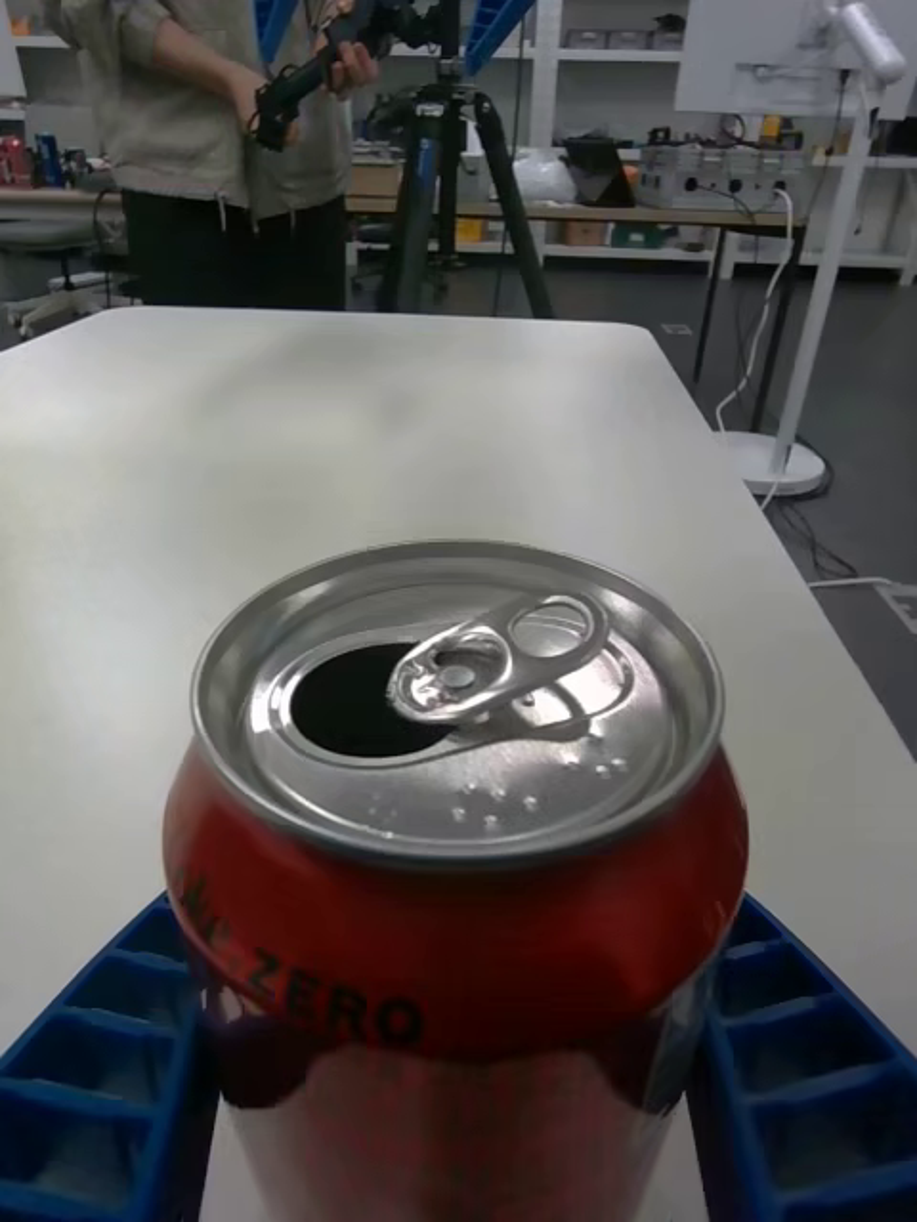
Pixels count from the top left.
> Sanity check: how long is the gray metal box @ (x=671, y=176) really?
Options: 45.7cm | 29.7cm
45.7cm
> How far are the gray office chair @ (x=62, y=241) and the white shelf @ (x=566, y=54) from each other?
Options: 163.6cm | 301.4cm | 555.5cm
301.4cm
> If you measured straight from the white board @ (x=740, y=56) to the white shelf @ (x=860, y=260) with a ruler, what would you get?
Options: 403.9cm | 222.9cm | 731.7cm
403.9cm
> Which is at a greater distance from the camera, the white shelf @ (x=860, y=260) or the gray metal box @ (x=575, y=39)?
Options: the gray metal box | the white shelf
the white shelf
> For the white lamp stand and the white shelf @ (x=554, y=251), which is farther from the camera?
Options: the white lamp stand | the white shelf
the white shelf
